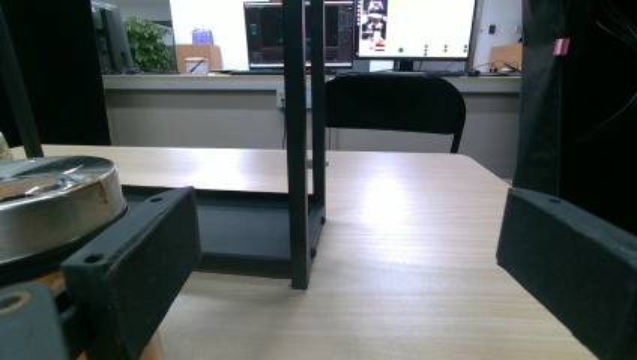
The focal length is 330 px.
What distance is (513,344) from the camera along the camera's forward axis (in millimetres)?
176

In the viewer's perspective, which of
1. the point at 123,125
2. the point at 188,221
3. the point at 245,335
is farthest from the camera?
the point at 123,125

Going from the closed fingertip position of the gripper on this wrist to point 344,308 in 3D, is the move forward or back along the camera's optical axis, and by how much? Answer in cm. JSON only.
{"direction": "forward", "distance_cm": 9.0}

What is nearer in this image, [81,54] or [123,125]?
[81,54]

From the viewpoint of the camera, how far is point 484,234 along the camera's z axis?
1.003 feet

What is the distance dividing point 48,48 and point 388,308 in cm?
163.8

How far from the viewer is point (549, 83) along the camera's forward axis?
1.190 meters

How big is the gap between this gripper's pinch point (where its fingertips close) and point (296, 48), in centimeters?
9.0

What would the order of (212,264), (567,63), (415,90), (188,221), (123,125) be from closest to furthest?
1. (188,221)
2. (212,264)
3. (415,90)
4. (567,63)
5. (123,125)

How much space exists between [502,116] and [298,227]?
1.692m

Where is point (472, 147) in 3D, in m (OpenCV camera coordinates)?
(0.776, -0.163, 1.638)

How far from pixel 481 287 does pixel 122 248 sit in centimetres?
23.2

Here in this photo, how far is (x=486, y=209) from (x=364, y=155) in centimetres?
26.5

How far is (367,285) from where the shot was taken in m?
0.225

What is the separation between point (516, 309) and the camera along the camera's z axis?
20.4 centimetres

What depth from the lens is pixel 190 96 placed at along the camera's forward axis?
1.677 m

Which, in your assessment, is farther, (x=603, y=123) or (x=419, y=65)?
(x=419, y=65)

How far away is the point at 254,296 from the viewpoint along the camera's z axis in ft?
0.692

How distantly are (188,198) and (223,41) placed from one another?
452.0 cm

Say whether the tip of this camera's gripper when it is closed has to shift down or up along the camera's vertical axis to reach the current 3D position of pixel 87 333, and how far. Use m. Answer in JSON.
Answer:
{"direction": "down", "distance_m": 0.021}

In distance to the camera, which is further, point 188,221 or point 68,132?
point 68,132

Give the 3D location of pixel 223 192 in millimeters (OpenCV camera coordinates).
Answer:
(-103, 14, 359)

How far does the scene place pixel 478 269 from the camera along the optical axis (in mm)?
248

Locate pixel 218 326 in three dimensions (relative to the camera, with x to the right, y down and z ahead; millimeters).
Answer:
(-56, 82, 184)

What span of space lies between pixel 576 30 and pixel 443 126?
623mm

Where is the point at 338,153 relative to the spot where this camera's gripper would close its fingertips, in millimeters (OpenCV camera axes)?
(31, -56, 499)

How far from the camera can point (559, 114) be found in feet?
3.910
